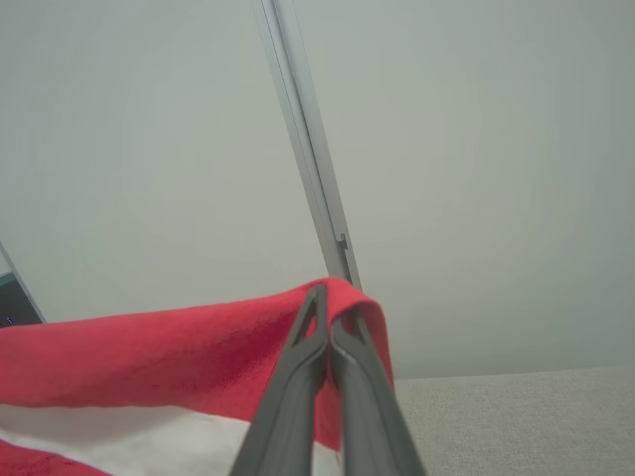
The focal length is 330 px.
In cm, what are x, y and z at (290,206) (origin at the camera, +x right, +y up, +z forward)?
(-5.9, 6.5, 69.7)

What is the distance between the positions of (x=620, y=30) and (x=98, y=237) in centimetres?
110.4

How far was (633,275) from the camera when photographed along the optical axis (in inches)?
20.68

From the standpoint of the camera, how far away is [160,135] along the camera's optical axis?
2.360ft

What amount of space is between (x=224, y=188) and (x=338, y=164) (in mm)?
255

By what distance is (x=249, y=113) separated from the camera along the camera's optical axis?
664 mm

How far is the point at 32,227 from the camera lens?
880 millimetres

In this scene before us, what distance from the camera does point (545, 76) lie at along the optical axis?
50.2 cm

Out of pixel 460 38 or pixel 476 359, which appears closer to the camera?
pixel 460 38

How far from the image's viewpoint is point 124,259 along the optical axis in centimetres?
84.0

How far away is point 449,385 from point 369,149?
0.423m

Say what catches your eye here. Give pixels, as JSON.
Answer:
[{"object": "red fabric", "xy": [131, 357]}]

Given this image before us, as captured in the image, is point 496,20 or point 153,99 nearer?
point 496,20

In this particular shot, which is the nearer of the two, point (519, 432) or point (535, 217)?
point (519, 432)

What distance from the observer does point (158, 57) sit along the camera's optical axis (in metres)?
0.669

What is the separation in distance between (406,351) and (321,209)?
1.194 ft

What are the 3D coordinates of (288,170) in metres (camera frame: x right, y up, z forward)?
(-0.060, 0.136, 0.677)

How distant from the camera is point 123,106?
2.351 ft
